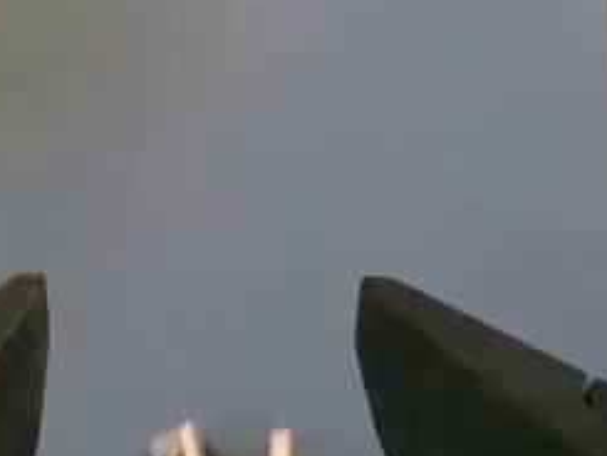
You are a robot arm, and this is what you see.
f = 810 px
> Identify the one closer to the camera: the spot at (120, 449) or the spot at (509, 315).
Closer: the spot at (120, 449)
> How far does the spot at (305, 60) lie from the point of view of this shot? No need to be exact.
Looks like 31 centimeters.
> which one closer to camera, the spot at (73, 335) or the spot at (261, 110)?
Looks like the spot at (73, 335).
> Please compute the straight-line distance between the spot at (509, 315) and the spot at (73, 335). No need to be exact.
Around 16 centimeters, point to point.
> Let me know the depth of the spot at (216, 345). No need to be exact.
24 centimeters.
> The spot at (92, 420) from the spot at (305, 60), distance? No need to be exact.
That's roughly 16 centimeters.
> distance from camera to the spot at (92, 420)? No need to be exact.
Looks like 21 centimeters.
